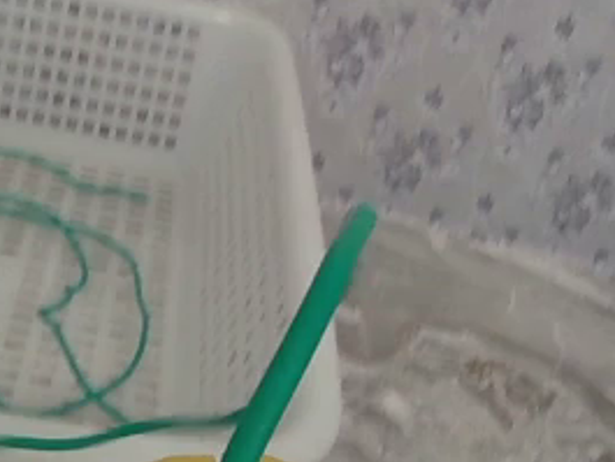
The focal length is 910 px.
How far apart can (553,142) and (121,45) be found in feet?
0.914

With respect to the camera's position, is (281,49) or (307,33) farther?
(307,33)

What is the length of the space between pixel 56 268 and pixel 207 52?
6.46 inches

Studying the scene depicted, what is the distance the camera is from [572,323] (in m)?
0.564

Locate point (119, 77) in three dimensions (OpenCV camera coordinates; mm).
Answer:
(-115, -93, 543)

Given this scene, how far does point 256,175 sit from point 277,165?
0.86 inches

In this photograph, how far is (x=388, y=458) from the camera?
43.6 cm

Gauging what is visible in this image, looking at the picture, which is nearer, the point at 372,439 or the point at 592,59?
the point at 372,439

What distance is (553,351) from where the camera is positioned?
537 mm

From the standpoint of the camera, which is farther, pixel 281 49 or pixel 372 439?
pixel 281 49

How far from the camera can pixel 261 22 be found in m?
0.537

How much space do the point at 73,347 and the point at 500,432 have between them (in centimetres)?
21.4

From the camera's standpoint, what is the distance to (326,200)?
610 millimetres

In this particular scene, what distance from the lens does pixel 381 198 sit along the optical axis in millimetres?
622

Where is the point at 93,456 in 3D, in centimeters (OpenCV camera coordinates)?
(-6.1, 6.4, 26.0)

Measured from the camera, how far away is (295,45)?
56.1 centimetres

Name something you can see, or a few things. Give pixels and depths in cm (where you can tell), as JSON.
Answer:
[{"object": "green cable", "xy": [288, 351]}, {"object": "white basket", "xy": [249, 142], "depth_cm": 47.5}]

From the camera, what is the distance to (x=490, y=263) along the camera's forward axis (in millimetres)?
594
